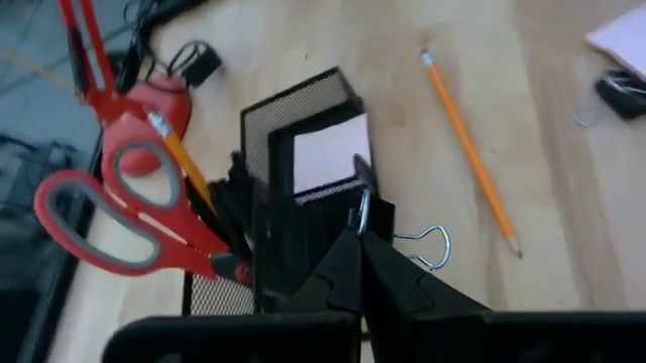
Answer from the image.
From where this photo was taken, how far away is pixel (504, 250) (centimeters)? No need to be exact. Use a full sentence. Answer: The camera sees pixel (504, 250) at a depth of 21 cm.
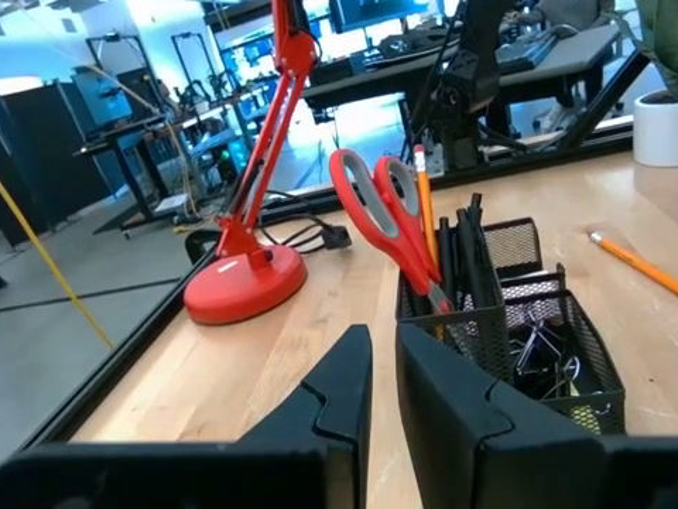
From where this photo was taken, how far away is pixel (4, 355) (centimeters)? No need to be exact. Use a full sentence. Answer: The camera sees pixel (4, 355) at a depth of 259 cm.
